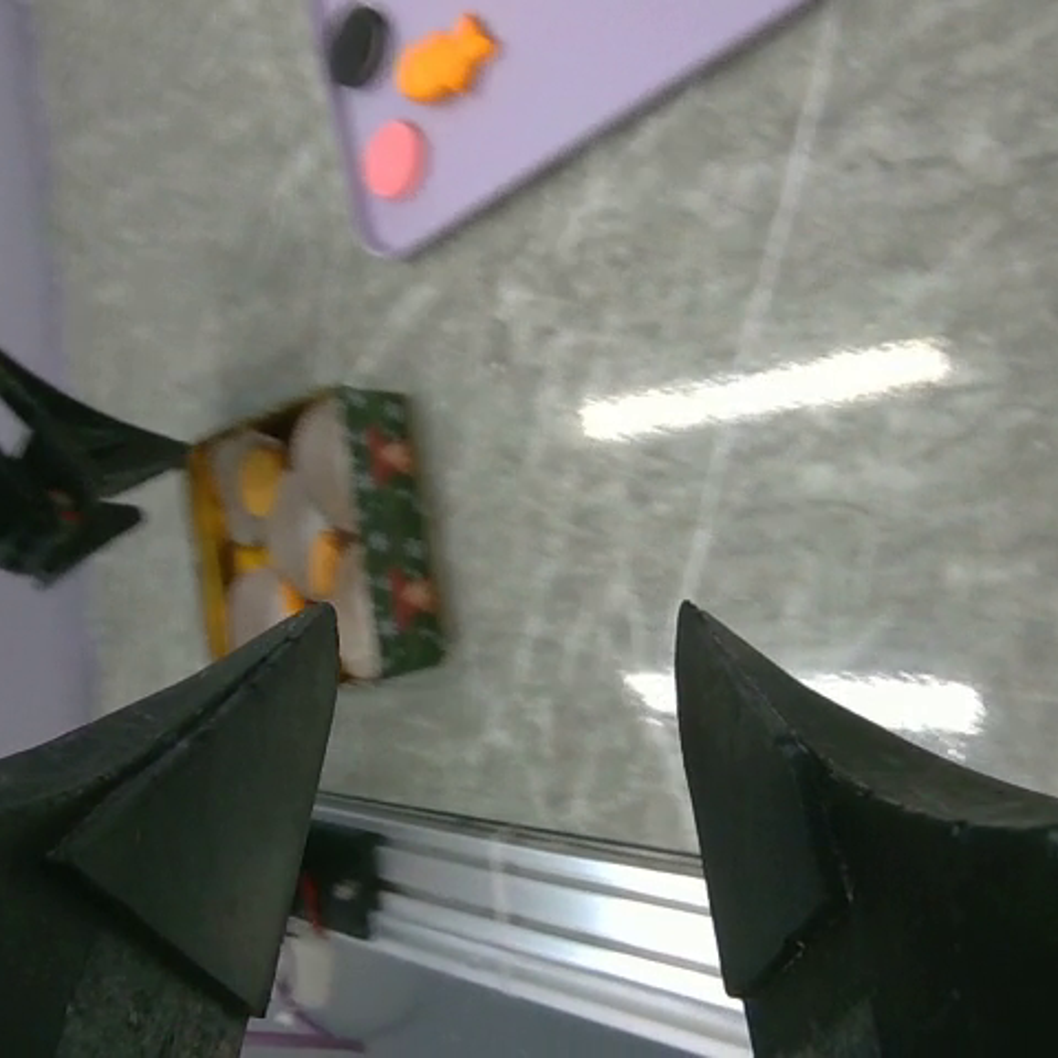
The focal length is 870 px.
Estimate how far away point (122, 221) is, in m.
0.711
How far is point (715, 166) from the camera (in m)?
0.391
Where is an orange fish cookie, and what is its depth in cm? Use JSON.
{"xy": [439, 65], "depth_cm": 46.3}
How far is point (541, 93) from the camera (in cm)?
44.3
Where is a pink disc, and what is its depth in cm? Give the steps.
Pixel: (395, 155)
Edges: (394, 122), (394, 197)
Size in pixels = 197 − 122 = 75 px
Physical size ≈ 4.3 cm
Distance from the camera = focal length × physical size / size in pixels = 870 × 4.3 / 75 = 49.9 cm
